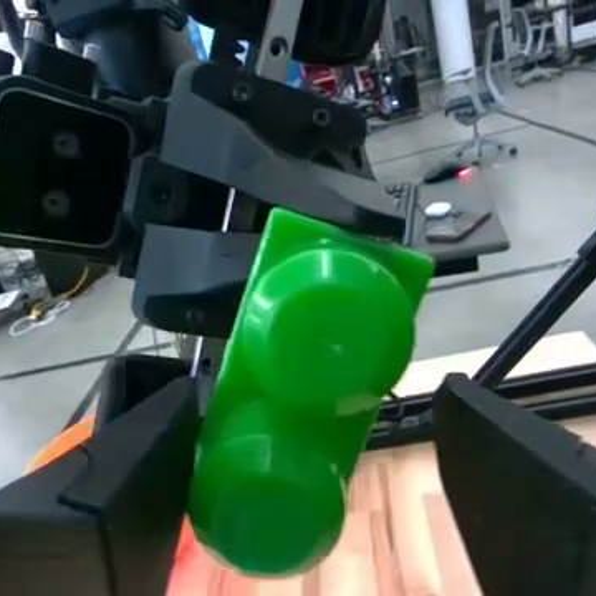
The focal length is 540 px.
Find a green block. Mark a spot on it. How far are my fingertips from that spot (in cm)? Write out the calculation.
Where the fingertips would meet: pixel (314, 396), depth ≈ 11.0 cm
Green block: pixel (320, 345), depth ≈ 7.9 cm
Forward = object depth - fingertip depth = 7.9 - 11.0 = -3.1 cm
Right of the fingertips ≈ -0.2 cm
Down from the fingertips ≈ -1.3 cm
Distance = sqrt(forward^2 + right^2 + down^2) = sqrt((-3.1)^2 + (-0.2)^2 + (-1.3)^2) = 3.4 cm
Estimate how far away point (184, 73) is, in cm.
13.9
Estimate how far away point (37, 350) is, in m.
4.057
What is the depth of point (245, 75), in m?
0.143
